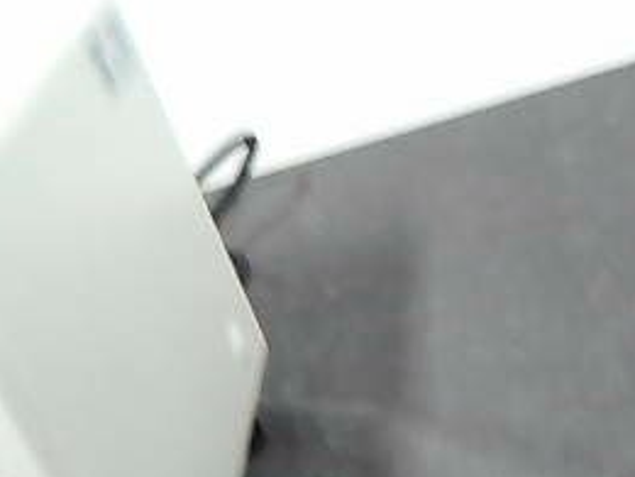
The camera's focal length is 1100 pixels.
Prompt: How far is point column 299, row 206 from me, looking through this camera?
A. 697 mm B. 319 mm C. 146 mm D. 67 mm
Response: A.

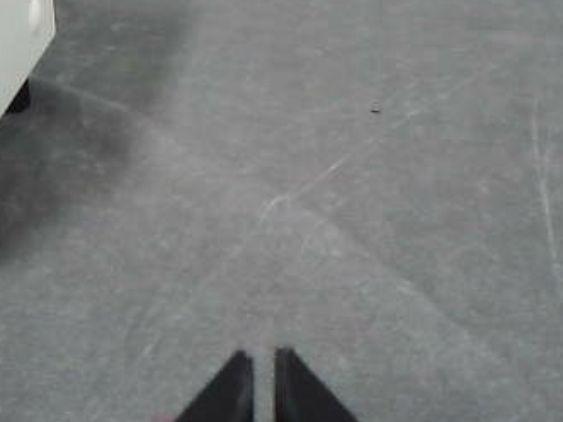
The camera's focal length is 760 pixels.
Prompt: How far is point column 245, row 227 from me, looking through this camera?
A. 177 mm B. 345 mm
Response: B.

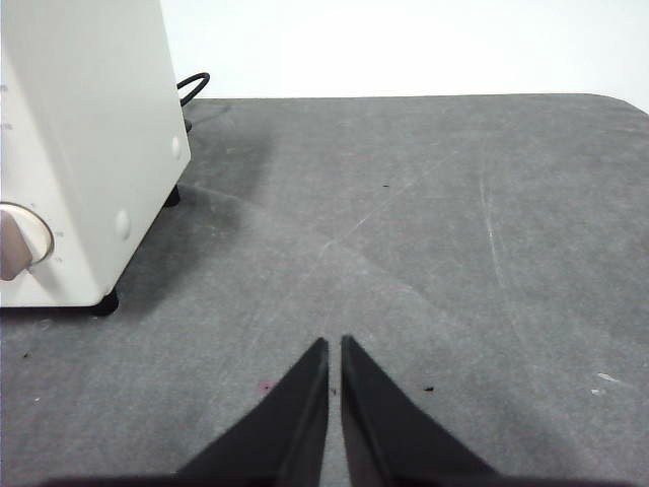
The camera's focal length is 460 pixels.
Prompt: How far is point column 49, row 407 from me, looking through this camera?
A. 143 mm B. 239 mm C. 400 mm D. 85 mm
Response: B.

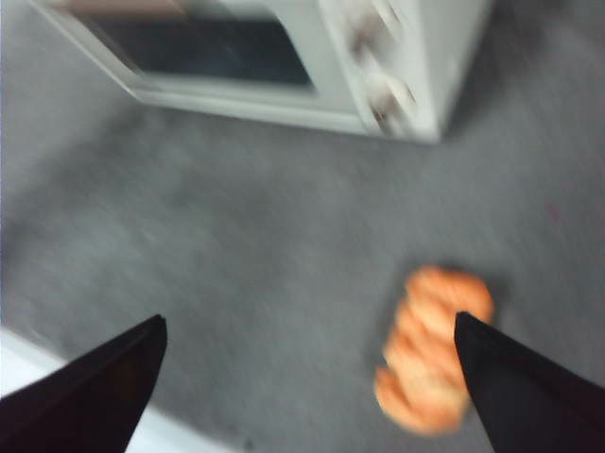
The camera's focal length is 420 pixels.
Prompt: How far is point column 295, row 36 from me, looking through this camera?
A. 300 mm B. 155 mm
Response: A.

